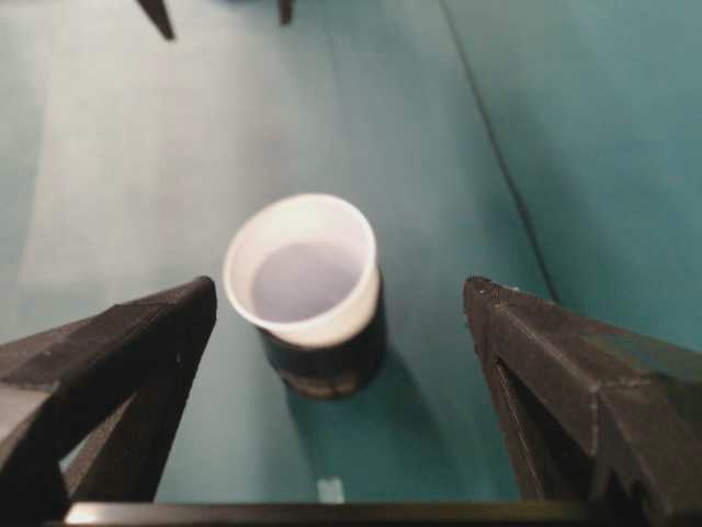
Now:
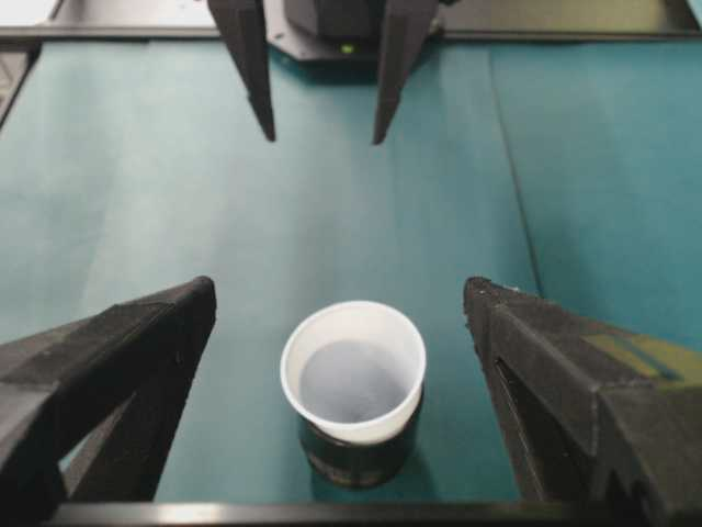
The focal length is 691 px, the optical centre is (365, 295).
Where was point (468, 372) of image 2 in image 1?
[439, 261]
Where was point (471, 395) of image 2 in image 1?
[444, 284]
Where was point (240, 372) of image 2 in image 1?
hidden
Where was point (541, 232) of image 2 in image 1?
[499, 106]
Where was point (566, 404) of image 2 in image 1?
on the gripper
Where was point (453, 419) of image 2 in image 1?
[429, 312]
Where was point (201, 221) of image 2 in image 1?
[139, 155]
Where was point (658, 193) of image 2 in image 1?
[620, 46]
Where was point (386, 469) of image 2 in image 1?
[362, 371]
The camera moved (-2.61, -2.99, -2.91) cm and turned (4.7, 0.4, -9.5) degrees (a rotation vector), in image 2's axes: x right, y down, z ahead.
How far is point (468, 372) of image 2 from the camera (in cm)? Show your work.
In image 1: (439, 261)
Lens distortion: small
With the camera's turn undone = (439, 261) rotated by (-4.7, -0.4, 9.5) degrees = (434, 330)
Parallax in y = 330 − 372 = -42 px
Pixels from centre = 330 − 295 = 35 px
Depth = (focal length × move down − pixels from centre × move ahead) ÷ parallax = (691 × (-2.99) − 35 × (-2.91)) ÷ (-42) = (-2066.09 − (-101.85)) ÷ (-42) = -1964.24 ÷ (-42) = 46.8 cm
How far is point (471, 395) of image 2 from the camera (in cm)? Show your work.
In image 1: (444, 284)
Lens distortion: small
With the camera's turn undone = (444, 284) rotated by (-4.7, -0.4, 9.5) degrees = (435, 353)
Parallax in y = 353 − 395 = -42 px
Pixels from centre = 353 − 295 = 58 px
Depth = (focal length × move down − pixels from centre × move ahead) ÷ parallax = (691 × (-2.99) − 58 × (-2.91)) ÷ (-42) = (-2066.09 − (-168.78)) ÷ (-42) = -1897.31 ÷ (-42) = 45.2 cm
